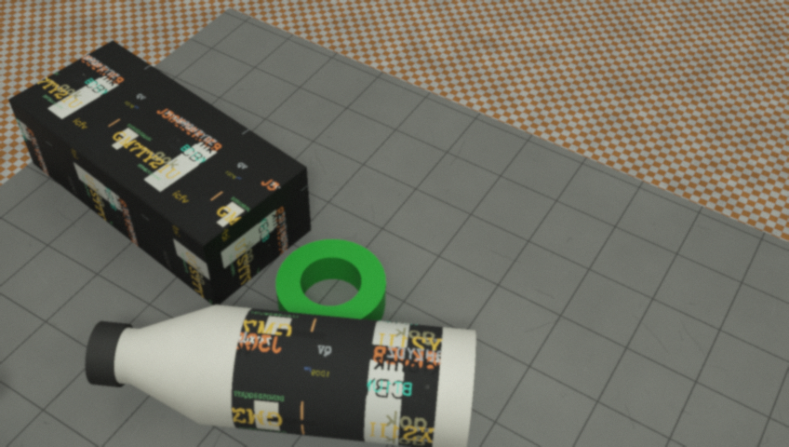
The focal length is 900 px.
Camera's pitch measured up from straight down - 41°
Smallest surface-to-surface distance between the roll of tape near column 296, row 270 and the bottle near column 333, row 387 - 0.7 centimetres
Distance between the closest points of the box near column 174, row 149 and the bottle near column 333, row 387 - 2.5 centimetres
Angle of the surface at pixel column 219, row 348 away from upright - 74°
